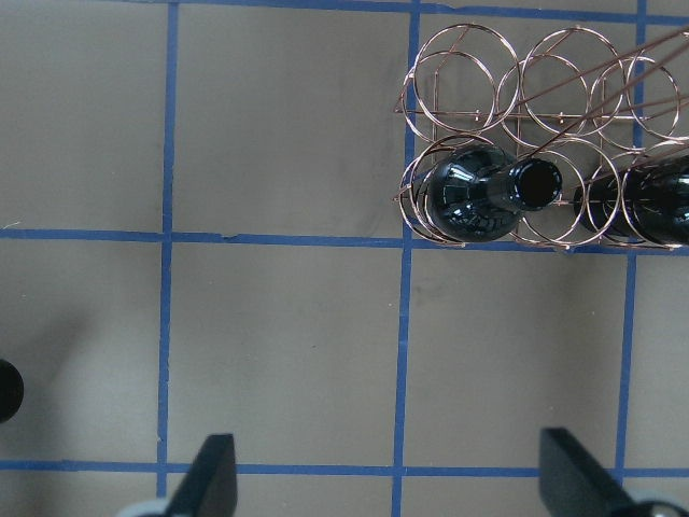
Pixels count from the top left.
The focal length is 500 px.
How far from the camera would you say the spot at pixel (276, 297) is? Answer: 0.513 metres
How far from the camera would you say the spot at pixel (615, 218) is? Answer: 0.432 metres
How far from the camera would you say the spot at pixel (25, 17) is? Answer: 0.493 metres
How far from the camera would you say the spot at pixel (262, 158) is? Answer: 0.507 metres
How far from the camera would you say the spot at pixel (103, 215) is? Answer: 0.504 metres
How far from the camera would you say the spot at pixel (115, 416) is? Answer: 0.512 metres
